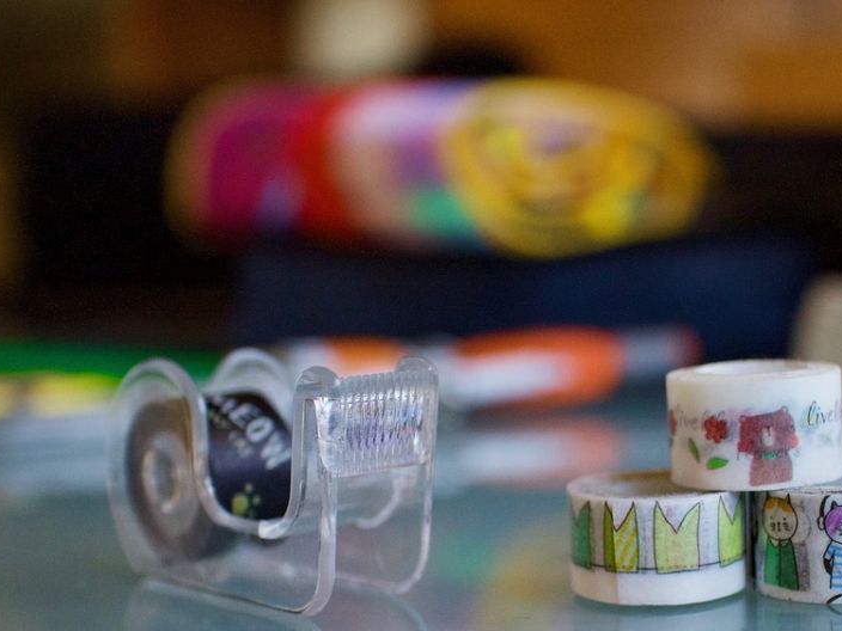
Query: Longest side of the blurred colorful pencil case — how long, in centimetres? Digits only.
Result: 17.0
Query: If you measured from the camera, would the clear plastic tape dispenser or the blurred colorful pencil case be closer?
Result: clear plastic tape dispenser
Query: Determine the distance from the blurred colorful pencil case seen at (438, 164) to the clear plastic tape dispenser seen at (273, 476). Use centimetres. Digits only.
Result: 32.2
